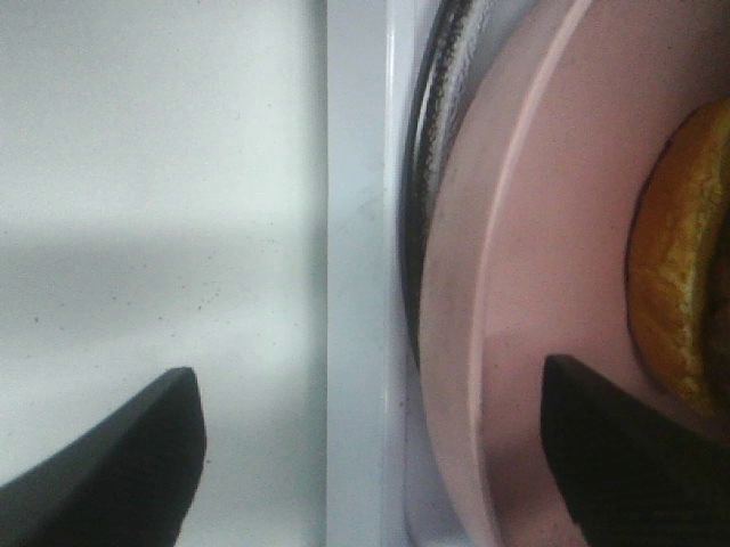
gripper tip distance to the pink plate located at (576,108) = 10cm.
